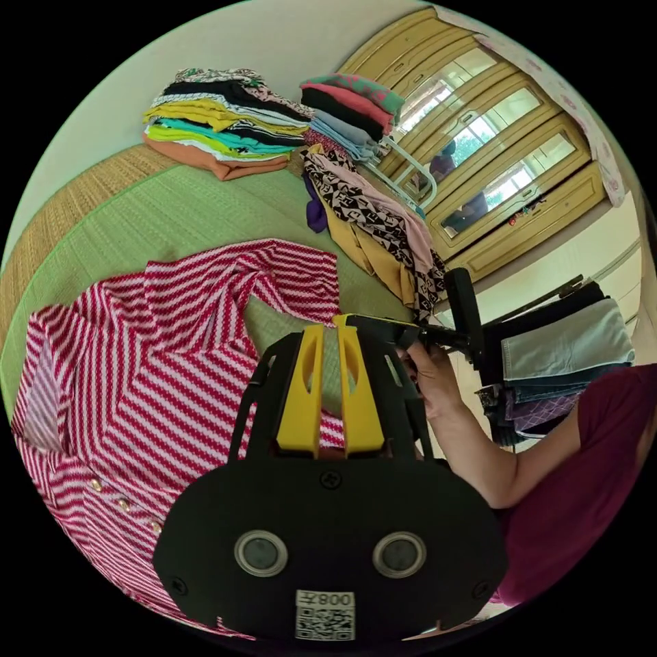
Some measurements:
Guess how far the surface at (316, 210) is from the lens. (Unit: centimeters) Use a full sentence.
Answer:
In this image, the depth of the surface at (316, 210) is roughly 38.7 centimeters.
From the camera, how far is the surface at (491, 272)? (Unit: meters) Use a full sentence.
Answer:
The depth of the surface at (491, 272) is 1.194 meters.
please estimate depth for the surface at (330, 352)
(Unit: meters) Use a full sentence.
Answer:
Seen from the camera, the surface at (330, 352) lies at a depth of 0.284 meters.
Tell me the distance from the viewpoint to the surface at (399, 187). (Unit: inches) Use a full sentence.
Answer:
The depth of the surface at (399, 187) is 34.9 inches.
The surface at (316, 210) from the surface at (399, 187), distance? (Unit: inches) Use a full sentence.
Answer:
The distance from the surface at (316, 210) to the surface at (399, 187) is 34.2 inches.
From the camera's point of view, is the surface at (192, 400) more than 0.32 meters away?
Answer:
No
